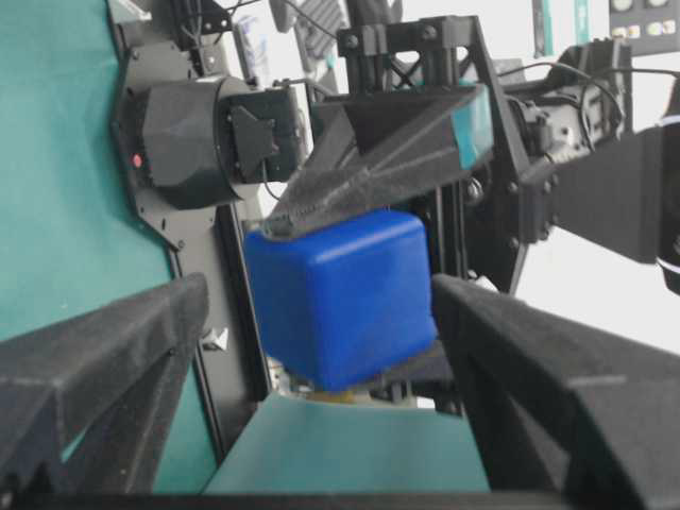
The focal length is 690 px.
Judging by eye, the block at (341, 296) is 17 cm from the camera.
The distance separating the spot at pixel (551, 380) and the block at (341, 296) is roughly 9 cm.
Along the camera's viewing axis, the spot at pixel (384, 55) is 24 cm out.
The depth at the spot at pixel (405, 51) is 23 cm.
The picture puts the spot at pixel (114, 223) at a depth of 56 cm.
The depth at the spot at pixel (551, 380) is 9 cm.
